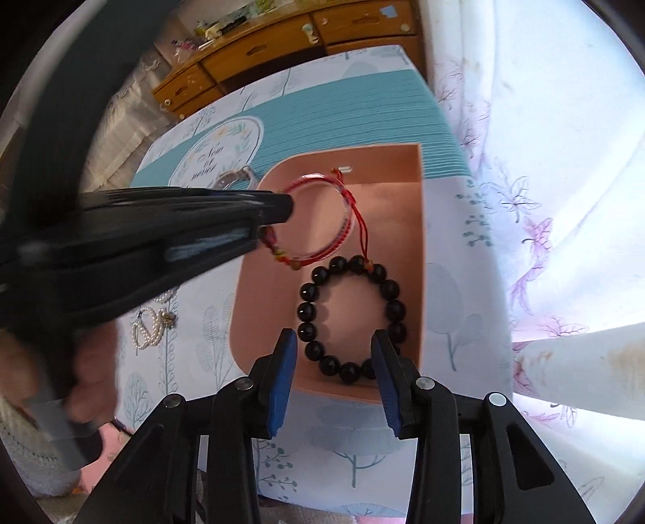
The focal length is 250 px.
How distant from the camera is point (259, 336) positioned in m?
0.185

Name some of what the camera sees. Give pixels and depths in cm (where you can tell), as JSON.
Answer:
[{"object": "red bracelet", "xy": [323, 181]}, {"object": "black bead bracelet", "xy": [393, 310]}, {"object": "box", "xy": [403, 210], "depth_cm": 19.8}]

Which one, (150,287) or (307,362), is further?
(307,362)

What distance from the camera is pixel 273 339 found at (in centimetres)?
19.8

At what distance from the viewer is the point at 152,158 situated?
0.437 metres

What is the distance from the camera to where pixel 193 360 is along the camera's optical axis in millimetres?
225

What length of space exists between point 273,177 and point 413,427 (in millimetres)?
205

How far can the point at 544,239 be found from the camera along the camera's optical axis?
0.278 m

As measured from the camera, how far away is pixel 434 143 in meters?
0.212

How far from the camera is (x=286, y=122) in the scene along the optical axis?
11.47 inches

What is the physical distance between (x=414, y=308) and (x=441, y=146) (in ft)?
0.552

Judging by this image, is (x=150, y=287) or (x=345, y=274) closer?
(x=150, y=287)

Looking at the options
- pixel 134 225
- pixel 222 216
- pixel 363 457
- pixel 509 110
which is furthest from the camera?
pixel 509 110

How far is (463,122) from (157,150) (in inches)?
29.05

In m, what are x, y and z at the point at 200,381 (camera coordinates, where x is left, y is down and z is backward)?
(0.139, 0.109, -0.215)

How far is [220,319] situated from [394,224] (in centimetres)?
18.6

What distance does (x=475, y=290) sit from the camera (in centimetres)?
16.4

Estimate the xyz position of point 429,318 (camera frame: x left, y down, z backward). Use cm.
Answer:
(-7.1, 3.0, -17.0)
